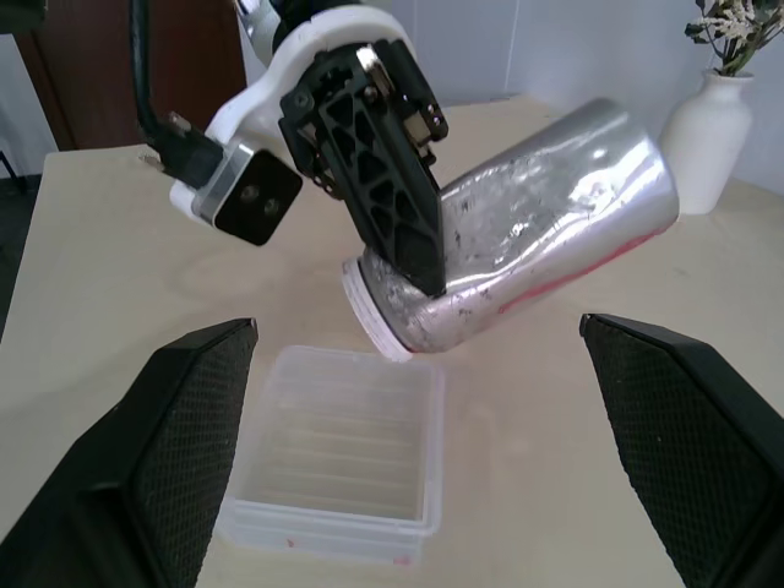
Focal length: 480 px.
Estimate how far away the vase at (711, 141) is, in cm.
49.2
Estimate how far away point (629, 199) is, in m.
0.16
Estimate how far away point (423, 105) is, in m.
0.17
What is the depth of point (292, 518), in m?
0.23
